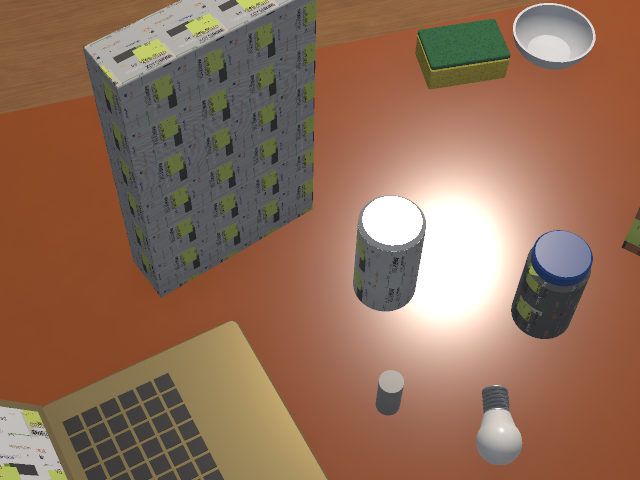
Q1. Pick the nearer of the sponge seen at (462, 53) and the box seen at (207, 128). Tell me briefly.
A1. the box

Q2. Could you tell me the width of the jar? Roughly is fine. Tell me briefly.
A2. About 6 cm across.

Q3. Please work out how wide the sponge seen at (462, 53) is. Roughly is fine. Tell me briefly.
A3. Around 7 cm across.

